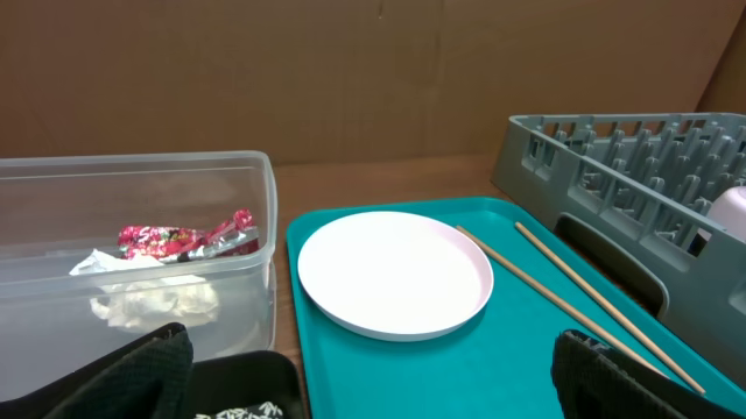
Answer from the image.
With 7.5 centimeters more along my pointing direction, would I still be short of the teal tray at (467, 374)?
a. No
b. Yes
b
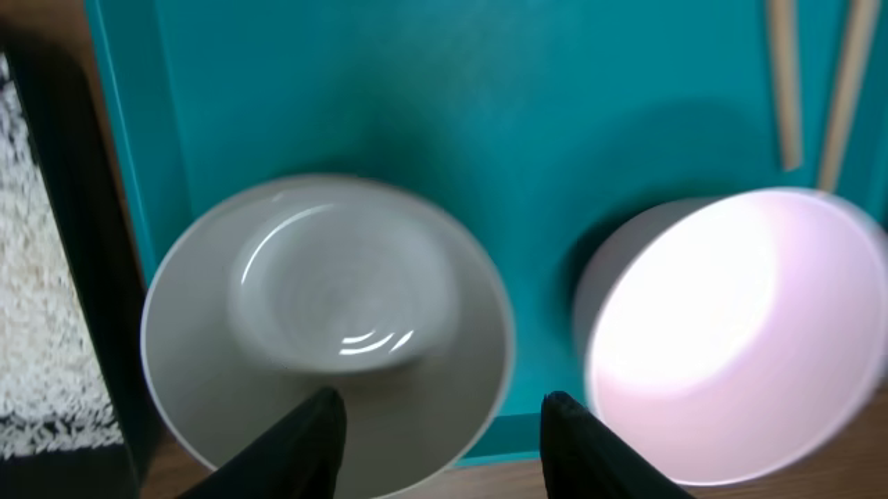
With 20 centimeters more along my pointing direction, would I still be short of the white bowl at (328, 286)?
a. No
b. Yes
a
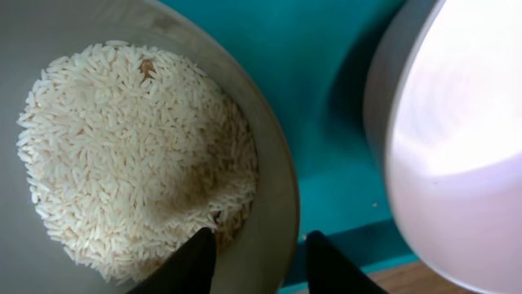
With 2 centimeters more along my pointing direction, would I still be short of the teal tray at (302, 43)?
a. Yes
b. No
a
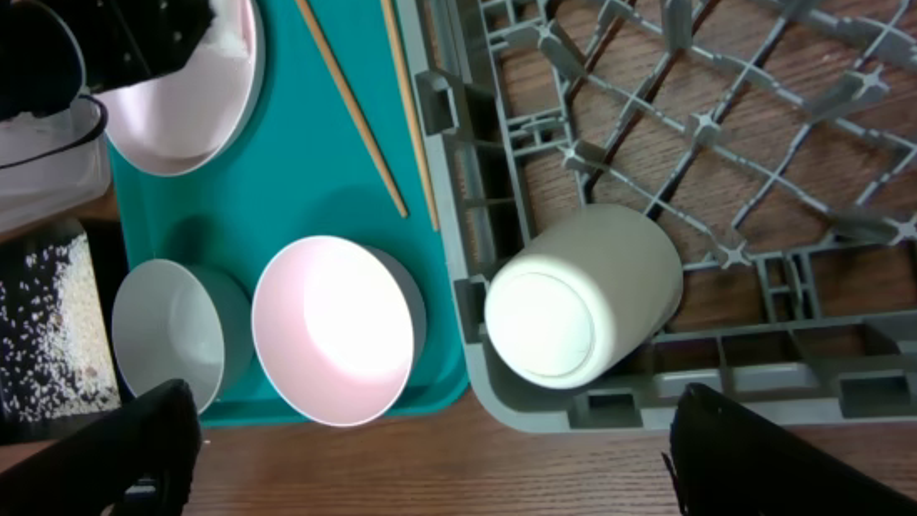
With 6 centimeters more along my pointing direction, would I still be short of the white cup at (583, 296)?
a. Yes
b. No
a
